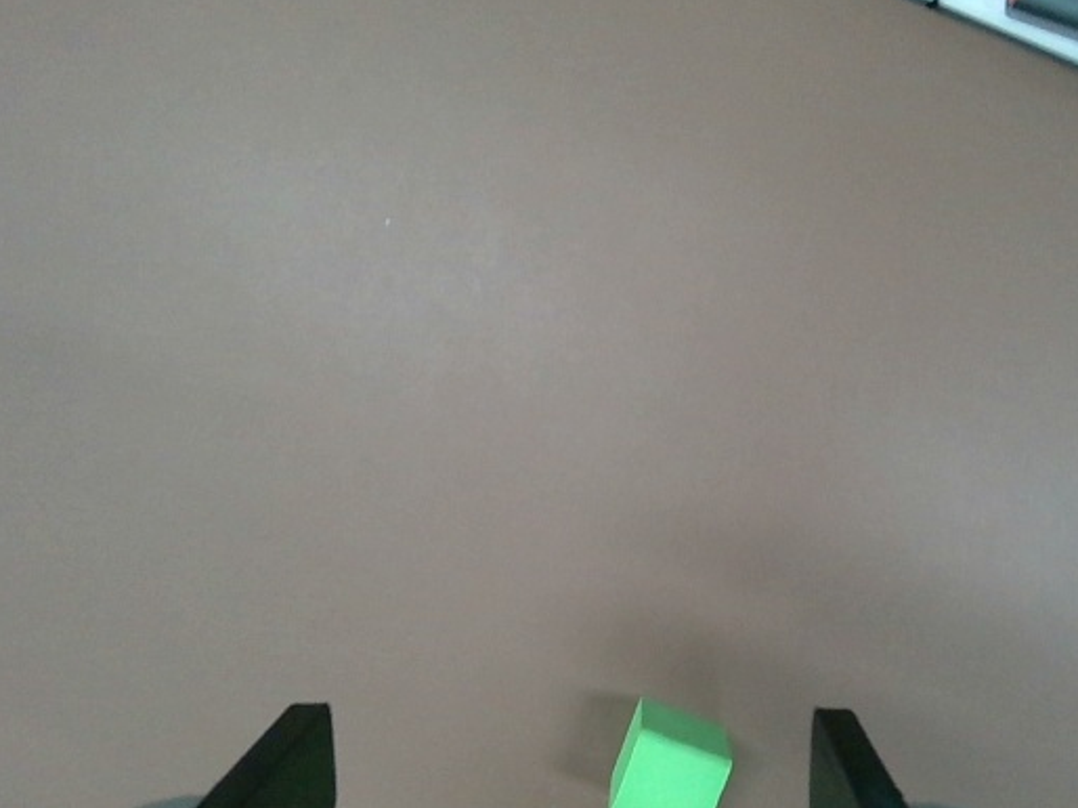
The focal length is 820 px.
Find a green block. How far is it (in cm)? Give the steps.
Location: (670, 775)
Edges: (620, 757), (720, 794)
Size in pixels = sqrt((720 - 620)**2 + (794 - 757)**2) = 107 px
True size ~ 6.7 cm
Distance from the camera = focal length * true size / size in pixels = 820 * 6.7 / 107 = 51.3 cm
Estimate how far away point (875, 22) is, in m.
0.54
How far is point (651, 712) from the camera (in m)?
0.54
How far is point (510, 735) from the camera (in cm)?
56.3
